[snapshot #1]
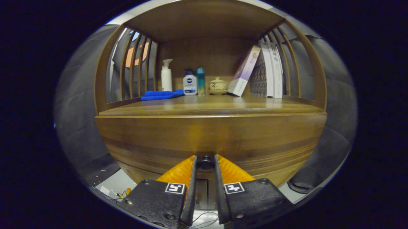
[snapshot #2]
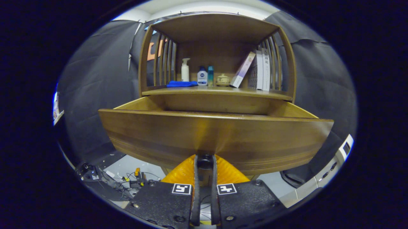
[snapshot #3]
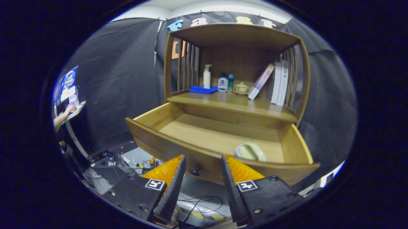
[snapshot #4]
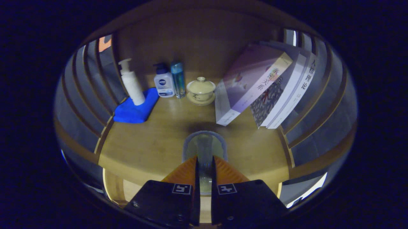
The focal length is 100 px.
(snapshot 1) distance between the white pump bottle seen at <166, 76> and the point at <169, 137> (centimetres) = 34.2
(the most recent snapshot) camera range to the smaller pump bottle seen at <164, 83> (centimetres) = 27.4
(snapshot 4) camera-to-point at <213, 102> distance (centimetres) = 31.2
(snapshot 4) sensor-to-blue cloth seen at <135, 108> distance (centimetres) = 25.9
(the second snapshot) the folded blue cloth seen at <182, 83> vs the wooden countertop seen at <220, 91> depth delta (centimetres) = 19.7
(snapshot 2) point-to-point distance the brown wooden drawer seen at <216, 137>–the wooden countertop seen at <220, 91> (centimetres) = 19.3
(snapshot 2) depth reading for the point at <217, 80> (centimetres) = 53.3
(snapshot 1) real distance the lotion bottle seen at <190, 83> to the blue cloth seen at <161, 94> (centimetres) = 14.5
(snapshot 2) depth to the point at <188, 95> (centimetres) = 40.8
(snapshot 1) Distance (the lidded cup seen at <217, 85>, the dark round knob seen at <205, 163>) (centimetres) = 32.9
